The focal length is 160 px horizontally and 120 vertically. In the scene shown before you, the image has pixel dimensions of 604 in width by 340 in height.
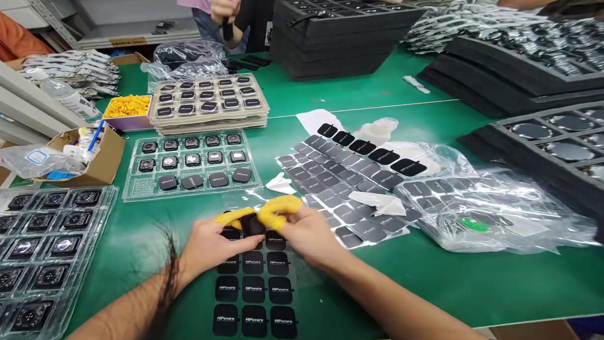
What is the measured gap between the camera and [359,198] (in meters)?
0.395

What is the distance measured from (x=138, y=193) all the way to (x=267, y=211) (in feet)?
0.963

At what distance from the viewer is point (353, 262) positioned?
0.738 feet

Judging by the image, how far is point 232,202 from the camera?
11.74 inches

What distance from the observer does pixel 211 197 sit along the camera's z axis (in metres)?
0.285

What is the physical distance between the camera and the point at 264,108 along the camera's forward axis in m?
0.395

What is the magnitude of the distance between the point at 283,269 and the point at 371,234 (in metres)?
0.177

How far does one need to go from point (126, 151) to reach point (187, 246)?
14.52 inches

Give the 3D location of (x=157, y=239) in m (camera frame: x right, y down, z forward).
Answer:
(-0.257, 0.175, 0.209)

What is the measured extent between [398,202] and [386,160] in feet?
0.373

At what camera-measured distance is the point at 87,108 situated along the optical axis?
235 mm

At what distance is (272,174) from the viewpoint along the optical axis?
14.24 inches

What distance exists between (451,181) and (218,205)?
48.5 cm

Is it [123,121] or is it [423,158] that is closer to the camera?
[123,121]

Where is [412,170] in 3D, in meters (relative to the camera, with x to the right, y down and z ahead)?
(0.194, 0.004, 0.415)

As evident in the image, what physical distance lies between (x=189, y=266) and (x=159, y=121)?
16.00 inches

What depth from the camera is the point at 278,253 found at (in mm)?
275

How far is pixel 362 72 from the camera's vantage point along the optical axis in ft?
2.370

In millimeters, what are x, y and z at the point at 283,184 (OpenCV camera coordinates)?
(-39, 42, 354)
